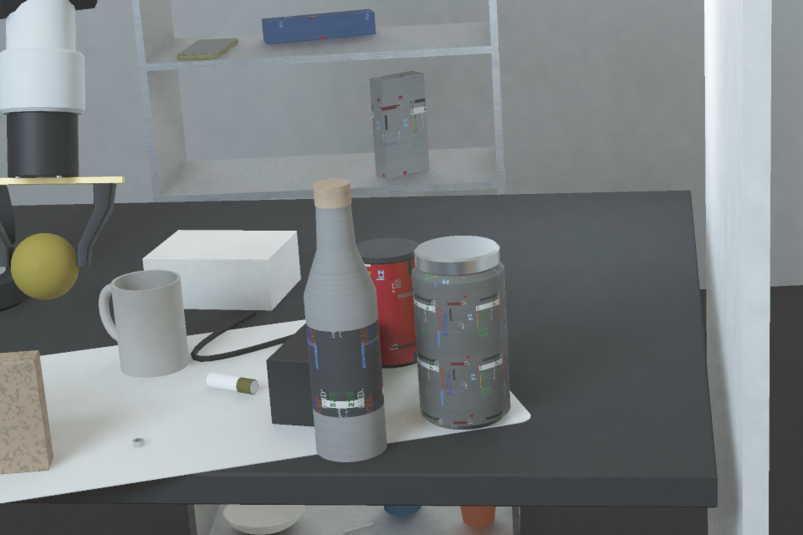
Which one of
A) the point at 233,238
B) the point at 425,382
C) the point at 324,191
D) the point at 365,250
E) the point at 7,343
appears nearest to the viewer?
the point at 324,191

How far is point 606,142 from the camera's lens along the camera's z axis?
169.52 inches

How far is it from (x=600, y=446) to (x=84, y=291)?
73.1 cm

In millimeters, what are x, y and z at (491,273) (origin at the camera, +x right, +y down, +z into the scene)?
(75, 5, 1381)

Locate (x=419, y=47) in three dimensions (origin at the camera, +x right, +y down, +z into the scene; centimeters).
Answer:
(3.0, -37.2, 277.6)

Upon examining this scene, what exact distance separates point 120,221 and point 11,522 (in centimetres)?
135.5

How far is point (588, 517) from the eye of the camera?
3.161 meters

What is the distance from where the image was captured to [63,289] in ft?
4.547

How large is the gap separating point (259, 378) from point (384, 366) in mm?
119

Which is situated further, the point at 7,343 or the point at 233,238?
the point at 233,238

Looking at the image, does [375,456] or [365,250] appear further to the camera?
[365,250]

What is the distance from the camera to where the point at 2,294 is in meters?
1.803

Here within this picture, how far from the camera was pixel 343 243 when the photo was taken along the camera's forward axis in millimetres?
1324

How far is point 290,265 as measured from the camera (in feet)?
5.955

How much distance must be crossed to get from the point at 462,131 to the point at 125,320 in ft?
9.217

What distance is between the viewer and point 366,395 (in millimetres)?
1352

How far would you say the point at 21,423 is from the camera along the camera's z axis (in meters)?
1.371
